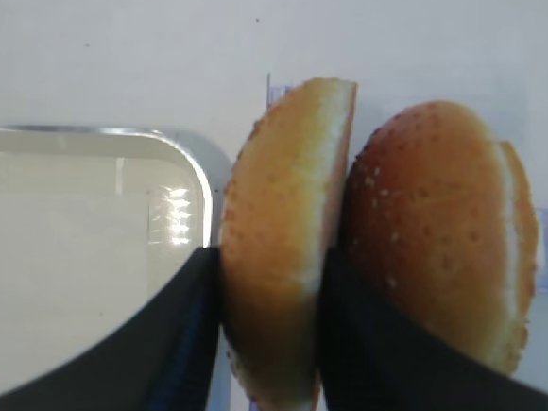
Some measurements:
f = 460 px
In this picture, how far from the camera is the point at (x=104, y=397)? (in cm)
That's 5.8 cm.

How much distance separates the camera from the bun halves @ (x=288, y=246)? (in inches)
Approximately 3.8 in.

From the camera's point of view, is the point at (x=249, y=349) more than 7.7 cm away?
Yes

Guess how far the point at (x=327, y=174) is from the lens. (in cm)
That's 10.0 cm.

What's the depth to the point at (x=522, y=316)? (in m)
The point at (x=522, y=316) sits about 0.103 m away.

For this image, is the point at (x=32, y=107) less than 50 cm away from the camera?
Yes

